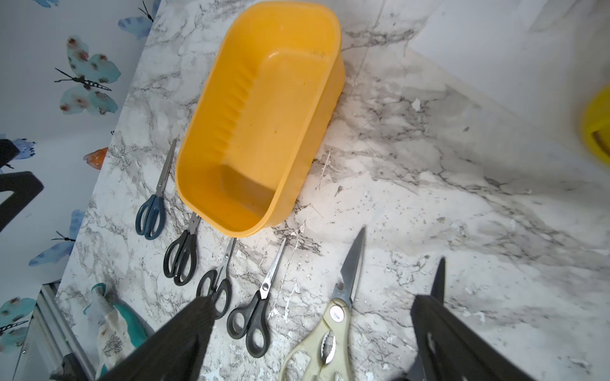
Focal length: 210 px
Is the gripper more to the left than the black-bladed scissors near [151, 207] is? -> nope
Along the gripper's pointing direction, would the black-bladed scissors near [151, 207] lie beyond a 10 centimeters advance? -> yep
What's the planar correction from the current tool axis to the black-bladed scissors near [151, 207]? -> left 27.5 centimeters, then down 10.6 centimeters
